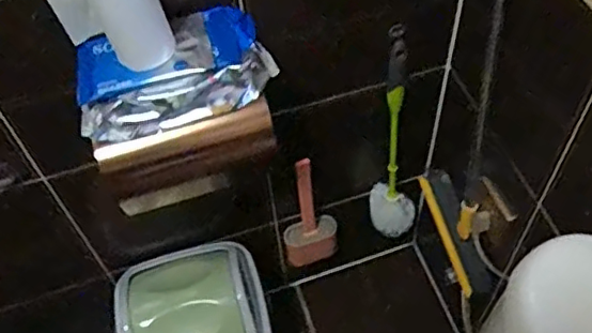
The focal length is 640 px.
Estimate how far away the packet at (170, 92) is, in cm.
71.6
